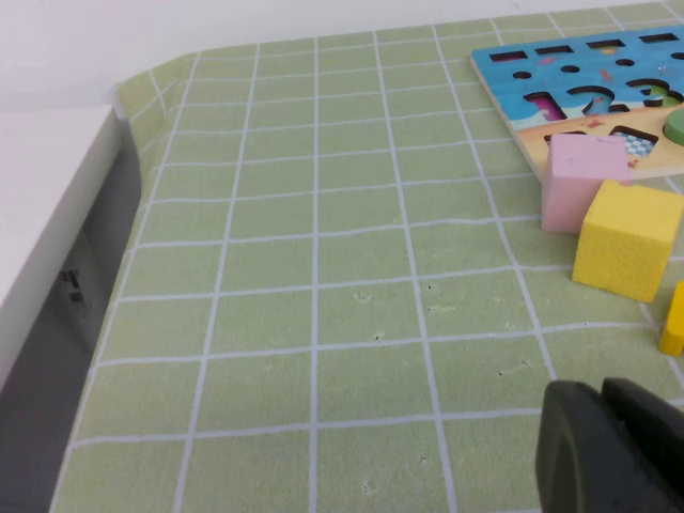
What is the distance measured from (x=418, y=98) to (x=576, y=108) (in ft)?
0.35

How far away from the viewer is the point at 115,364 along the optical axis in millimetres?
289

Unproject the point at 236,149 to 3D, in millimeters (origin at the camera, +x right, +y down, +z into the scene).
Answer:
(-71, -75, 431)

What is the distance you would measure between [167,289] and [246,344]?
2.40 inches

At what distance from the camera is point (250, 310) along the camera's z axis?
0.31 metres

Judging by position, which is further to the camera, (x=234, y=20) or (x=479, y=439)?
(x=234, y=20)

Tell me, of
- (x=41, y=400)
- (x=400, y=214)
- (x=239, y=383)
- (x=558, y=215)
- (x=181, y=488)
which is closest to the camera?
(x=181, y=488)

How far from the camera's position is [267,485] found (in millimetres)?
237

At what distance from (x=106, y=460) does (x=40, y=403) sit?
35.0 cm

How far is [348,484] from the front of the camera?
0.772ft

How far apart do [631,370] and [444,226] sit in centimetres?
12.3

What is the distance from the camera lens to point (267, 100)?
48.2cm

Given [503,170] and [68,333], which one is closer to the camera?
[503,170]

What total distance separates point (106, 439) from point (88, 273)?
0.32m

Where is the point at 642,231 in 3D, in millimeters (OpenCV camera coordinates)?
(124, -13, 273)

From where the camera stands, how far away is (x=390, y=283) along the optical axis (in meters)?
0.32

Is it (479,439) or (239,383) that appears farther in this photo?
(239,383)

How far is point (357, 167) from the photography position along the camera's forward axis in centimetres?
40.1

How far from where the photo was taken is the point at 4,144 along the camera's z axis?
21.05 inches

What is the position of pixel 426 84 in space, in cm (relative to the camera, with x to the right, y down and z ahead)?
(6.1, -13.1, 48.0)

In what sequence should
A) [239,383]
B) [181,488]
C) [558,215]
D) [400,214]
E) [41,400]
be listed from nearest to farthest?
[181,488] < [239,383] < [558,215] < [400,214] < [41,400]

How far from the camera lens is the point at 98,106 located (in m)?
0.58

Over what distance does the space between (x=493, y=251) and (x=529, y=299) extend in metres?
0.04
